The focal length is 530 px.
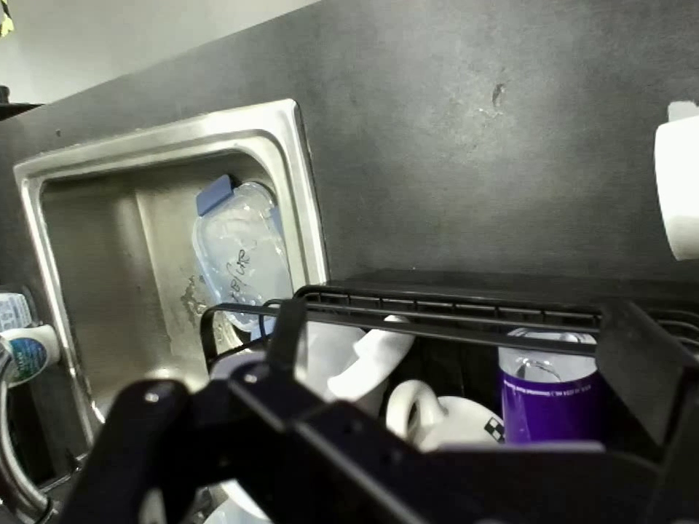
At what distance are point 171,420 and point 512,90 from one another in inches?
11.66

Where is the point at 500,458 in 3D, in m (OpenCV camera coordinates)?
(0.026, 0.034, 0.092)

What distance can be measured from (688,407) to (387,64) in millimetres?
322

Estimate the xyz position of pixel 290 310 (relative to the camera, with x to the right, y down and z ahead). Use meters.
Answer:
(-0.016, 0.013, 0.146)

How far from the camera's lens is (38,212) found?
741mm

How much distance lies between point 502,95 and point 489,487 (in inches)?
11.58

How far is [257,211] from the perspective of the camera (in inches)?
26.74

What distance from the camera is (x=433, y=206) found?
382 mm

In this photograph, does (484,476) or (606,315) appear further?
(606,315)

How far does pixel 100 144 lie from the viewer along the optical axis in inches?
24.08

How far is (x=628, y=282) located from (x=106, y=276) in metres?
0.73

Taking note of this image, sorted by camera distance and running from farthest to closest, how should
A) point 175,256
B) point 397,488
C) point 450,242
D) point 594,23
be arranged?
point 175,256, point 450,242, point 594,23, point 397,488

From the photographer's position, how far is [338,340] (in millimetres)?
345

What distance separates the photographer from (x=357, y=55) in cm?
38.4

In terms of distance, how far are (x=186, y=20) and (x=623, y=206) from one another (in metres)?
1.74

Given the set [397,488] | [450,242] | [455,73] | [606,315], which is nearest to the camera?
[397,488]

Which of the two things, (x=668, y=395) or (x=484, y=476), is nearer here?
(x=484, y=476)

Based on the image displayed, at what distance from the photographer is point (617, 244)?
31.4cm

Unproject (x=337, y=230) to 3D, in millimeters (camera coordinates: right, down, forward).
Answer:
(-10, -26, 440)

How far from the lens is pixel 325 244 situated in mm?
451

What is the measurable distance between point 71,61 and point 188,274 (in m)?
1.84

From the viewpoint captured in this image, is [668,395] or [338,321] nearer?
[668,395]

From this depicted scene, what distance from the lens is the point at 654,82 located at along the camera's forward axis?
0.920ft
